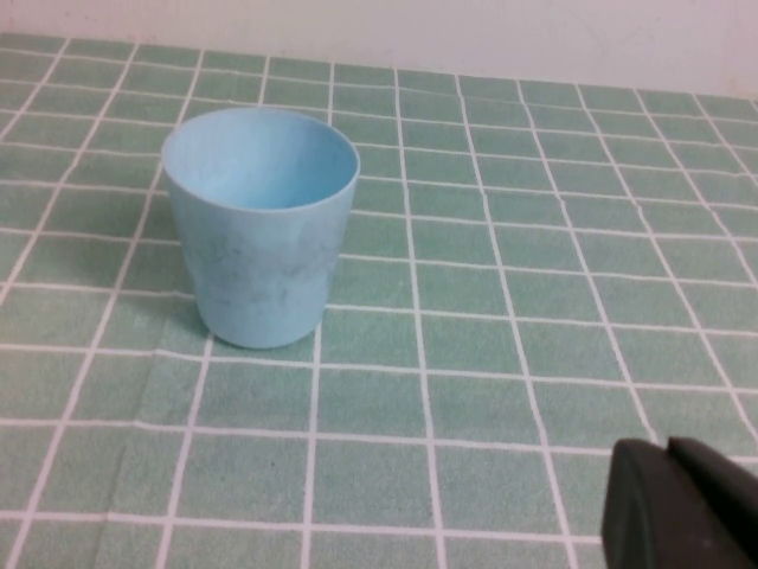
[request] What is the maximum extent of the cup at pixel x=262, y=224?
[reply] 10.7 cm.
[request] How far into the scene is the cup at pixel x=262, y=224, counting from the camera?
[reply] 27.0 cm.
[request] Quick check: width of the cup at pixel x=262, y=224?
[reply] 7.2 cm.
